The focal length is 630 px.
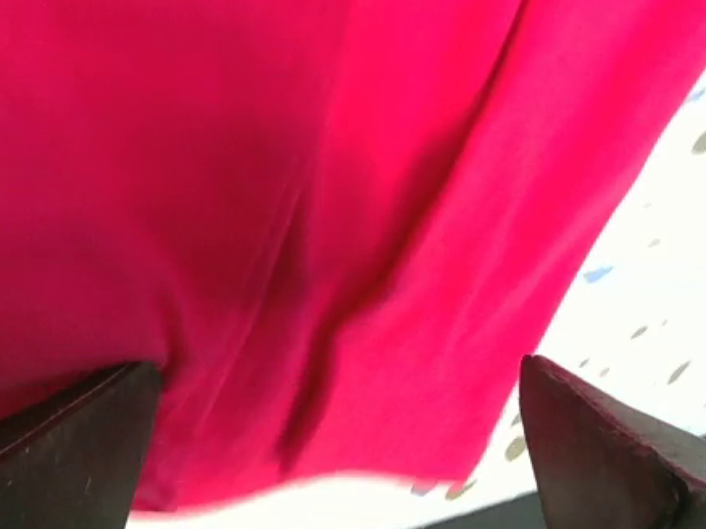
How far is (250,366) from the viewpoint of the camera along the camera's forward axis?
156 mm

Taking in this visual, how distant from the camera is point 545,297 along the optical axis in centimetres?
19.4

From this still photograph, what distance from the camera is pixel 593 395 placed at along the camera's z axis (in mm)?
111

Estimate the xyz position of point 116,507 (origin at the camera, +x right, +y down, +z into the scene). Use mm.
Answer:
(-47, 48, 125)

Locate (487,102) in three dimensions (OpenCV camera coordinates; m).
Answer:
(0.031, -0.037, 0.143)

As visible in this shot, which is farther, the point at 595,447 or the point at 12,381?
the point at 12,381

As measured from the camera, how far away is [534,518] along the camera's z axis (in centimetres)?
31.5

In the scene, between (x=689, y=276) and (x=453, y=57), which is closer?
(x=453, y=57)

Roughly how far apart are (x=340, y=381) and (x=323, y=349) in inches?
0.47

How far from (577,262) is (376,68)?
0.100 m

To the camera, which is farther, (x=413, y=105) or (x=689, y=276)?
(x=689, y=276)

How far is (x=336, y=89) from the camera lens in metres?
0.128

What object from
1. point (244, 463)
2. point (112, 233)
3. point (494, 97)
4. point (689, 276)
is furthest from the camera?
point (689, 276)

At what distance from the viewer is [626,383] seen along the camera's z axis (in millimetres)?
291

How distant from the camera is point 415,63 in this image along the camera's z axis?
0.133 meters

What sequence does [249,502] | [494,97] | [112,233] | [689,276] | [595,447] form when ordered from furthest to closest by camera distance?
[689,276] > [249,502] > [494,97] > [112,233] > [595,447]

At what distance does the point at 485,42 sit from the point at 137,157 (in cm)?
7.7

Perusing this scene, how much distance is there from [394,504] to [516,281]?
0.375 ft

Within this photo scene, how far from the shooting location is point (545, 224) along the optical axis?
173mm

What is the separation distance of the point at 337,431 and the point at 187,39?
112 millimetres

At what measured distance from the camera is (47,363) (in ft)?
0.418

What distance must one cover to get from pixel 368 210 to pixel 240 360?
0.158 feet

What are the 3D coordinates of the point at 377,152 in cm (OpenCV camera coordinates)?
(0.6, -2.5, 14.1)
